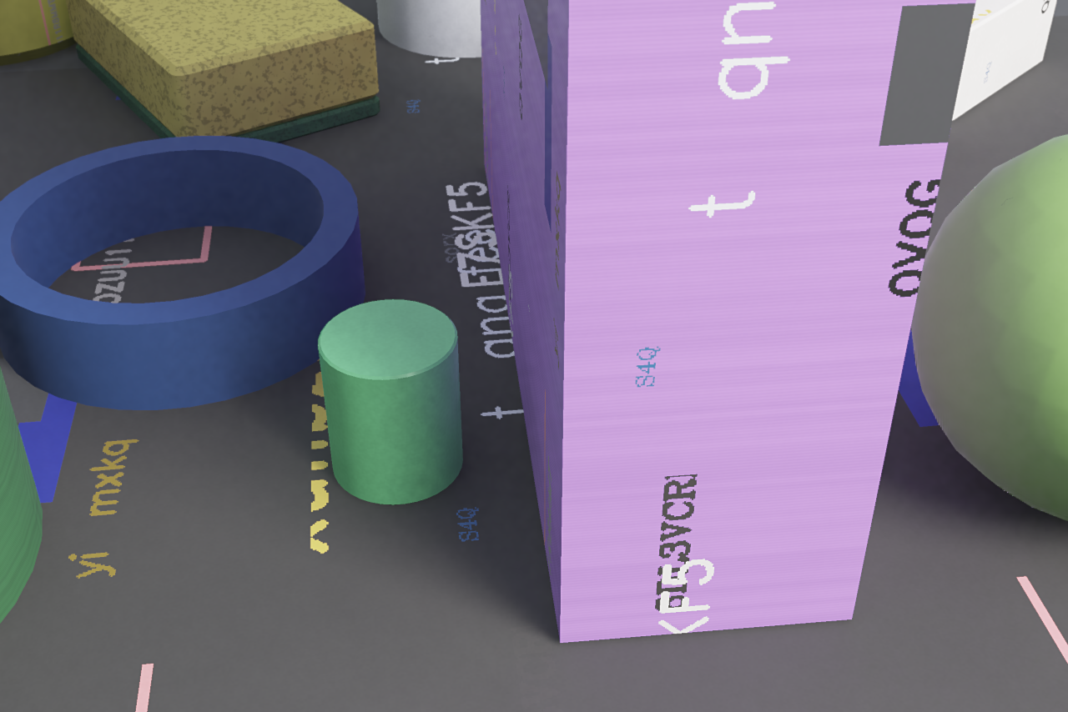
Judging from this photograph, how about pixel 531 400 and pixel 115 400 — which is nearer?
pixel 531 400

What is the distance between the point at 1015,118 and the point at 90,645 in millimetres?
328

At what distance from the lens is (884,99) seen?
0.611 ft

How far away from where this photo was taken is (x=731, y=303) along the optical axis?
20.4 centimetres

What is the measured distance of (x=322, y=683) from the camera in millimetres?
239

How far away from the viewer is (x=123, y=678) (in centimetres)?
24.0

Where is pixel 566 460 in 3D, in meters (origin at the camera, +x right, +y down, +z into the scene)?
(0.005, 0.017, 0.219)

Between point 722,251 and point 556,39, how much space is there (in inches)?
1.58

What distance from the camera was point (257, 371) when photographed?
0.307 m

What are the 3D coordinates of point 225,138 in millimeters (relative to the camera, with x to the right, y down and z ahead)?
(-85, -60, 364)

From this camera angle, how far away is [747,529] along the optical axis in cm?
23.3

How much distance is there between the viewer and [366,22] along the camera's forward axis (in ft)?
1.352

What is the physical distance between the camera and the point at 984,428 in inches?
9.82

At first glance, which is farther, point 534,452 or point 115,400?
point 115,400

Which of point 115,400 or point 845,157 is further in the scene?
point 115,400

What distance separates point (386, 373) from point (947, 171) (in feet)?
0.711
